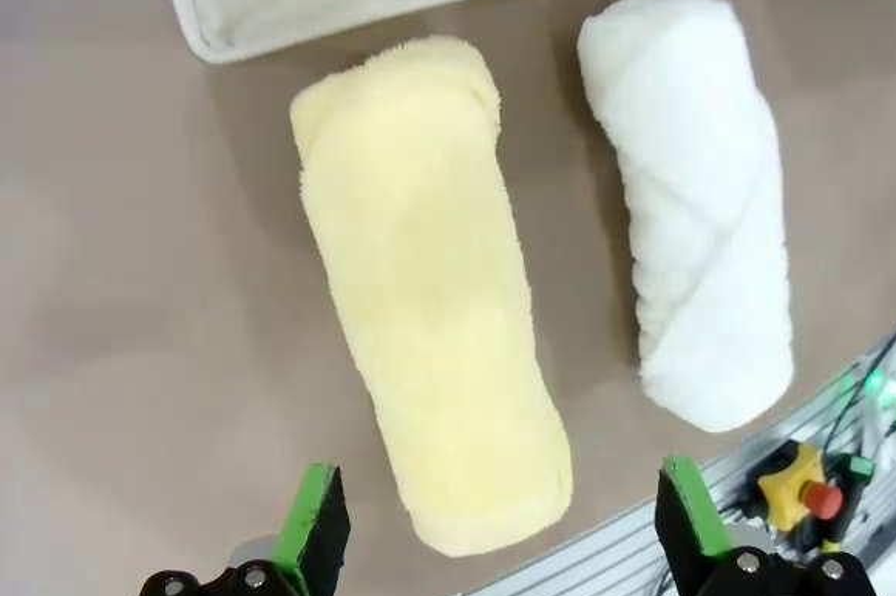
Before I do anything, I need to know how wide the yellow towel at <425, 277> is. Answer in centimetres. Format: JSON
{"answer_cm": 7.5}
What distance is the yellow towel at <425, 277> from the camera at in centimetres? Format: JSON
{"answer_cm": 19.5}
What's the depth to the white towel at <695, 201> in centimetres? Format: JSON
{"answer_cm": 22.7}
